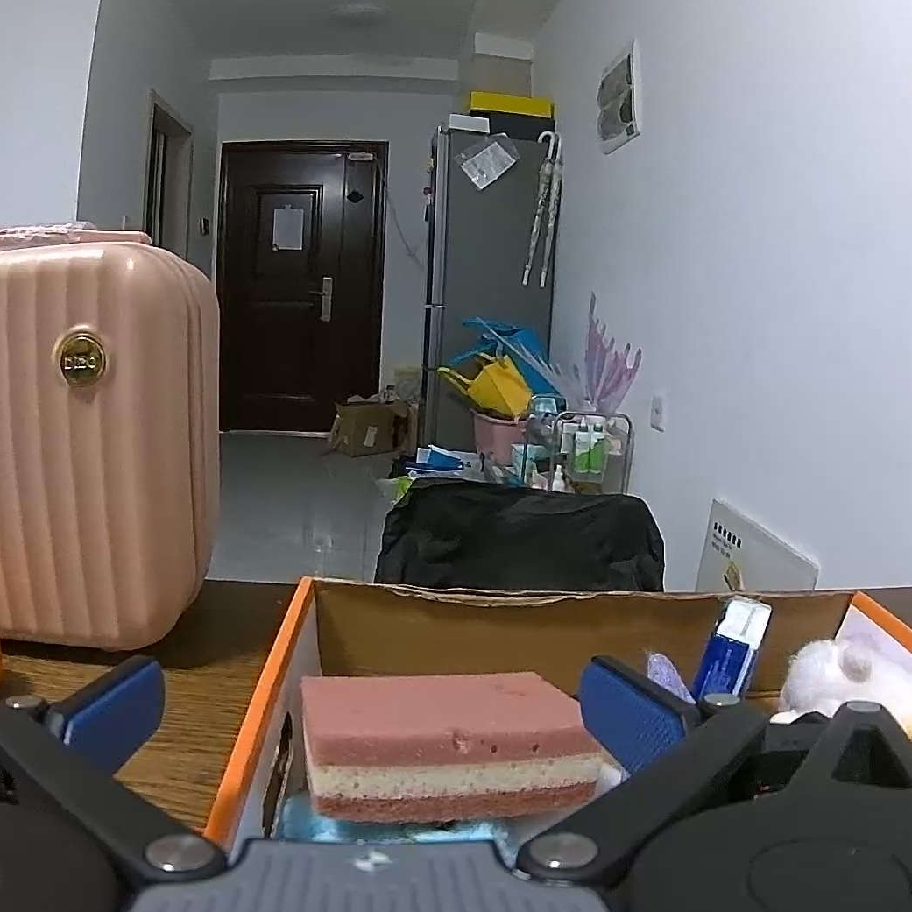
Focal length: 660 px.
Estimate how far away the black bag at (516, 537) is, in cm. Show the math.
Actual span ≈ 49.5 cm
Endpoints: (384, 531), (662, 544)
Apparent span = √((662 − 384)² + (544 − 531)²) = 278 px
Distance = focal length × actual span / apparent span = 660 × 49.5 / 278 = 117.5 cm
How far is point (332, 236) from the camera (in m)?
4.325
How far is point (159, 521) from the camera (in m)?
0.336
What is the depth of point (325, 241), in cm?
433.4
